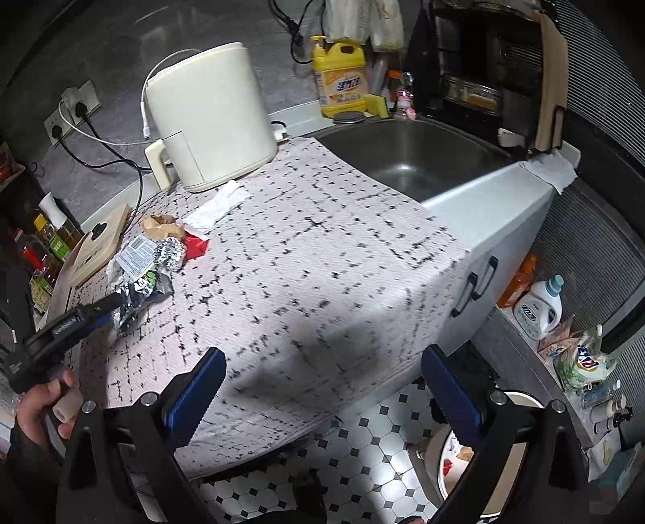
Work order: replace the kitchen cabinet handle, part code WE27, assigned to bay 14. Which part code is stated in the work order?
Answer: Part code WE27.
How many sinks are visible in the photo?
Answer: One sink is visible.
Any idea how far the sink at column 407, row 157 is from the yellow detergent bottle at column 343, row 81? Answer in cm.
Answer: 26.6 cm
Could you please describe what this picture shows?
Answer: The picture shows a kitchen counter with a patterned covering, a white electric appliance, crumpled packaging and a metal sink, with bottles nearby and a patterned tiled floor below.
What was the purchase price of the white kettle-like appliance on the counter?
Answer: The photo does not show its purchase price, so this cannot be determined.
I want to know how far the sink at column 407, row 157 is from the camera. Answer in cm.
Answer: 57.2 cm
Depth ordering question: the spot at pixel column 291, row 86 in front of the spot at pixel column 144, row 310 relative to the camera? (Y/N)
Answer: N
